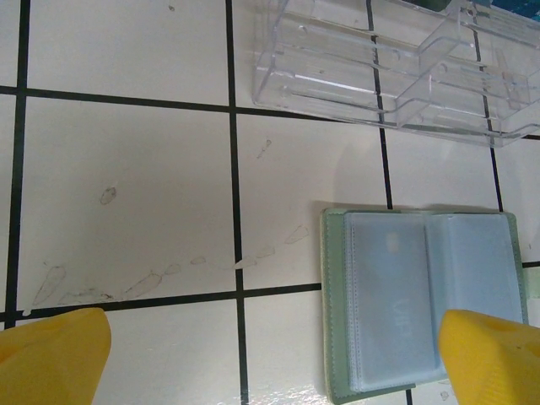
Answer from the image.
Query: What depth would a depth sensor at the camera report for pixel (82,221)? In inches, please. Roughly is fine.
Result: 6 inches
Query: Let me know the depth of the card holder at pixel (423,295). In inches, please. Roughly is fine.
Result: 8 inches
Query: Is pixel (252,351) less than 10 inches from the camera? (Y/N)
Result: Y
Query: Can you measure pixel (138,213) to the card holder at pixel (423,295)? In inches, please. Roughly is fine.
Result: 7 inches
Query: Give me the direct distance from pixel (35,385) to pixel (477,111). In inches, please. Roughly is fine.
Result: 12 inches
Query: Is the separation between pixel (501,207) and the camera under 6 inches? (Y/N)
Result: N
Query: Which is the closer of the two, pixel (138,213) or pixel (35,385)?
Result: pixel (35,385)
